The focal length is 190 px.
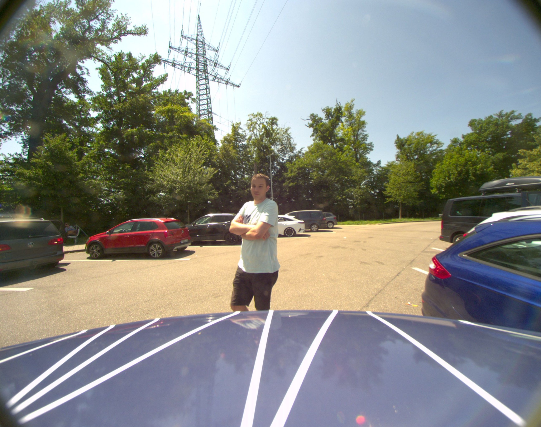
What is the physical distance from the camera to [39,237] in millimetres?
5661

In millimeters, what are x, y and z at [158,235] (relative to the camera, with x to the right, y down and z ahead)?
(-4108, 732, 6880)

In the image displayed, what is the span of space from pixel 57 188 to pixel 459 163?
127 feet

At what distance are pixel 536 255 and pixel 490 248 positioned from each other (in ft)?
0.99

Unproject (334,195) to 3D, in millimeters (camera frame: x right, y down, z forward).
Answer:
(8741, -2779, 26591)

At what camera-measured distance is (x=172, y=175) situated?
58.5 ft

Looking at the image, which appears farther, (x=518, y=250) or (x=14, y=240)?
(x=14, y=240)

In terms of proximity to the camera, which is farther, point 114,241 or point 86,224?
point 86,224

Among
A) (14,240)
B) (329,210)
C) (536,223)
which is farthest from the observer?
(329,210)

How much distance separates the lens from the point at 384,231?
14668 millimetres

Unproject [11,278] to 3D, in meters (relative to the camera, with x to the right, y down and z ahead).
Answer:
(-7.57, 1.83, 5.54)

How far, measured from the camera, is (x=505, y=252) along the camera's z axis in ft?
4.61

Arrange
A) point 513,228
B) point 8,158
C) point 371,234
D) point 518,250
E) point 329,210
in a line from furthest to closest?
point 329,210
point 8,158
point 371,234
point 513,228
point 518,250

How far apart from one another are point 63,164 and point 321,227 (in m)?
17.9

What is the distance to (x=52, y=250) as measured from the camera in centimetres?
564

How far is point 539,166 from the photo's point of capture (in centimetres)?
1392

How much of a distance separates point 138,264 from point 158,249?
870 millimetres

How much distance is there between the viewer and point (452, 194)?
82.5 ft

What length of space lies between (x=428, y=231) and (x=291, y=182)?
16487mm

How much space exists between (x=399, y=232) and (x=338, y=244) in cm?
725

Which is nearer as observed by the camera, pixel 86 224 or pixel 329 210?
pixel 86 224

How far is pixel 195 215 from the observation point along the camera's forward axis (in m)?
21.8

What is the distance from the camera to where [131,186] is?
19.9 m
